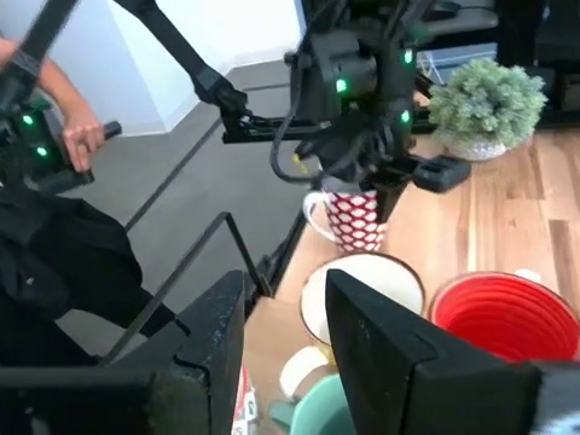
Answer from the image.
If I draw an arrow from the white mug at column 381, row 271 to the gripper, does it point right or left?
[a] right
[b] left
b

Seen from the wrist camera, if the gripper carried a box over to the white mug at column 381, row 271, which way would the gripper move, right or left?
[a] left
[b] right
b

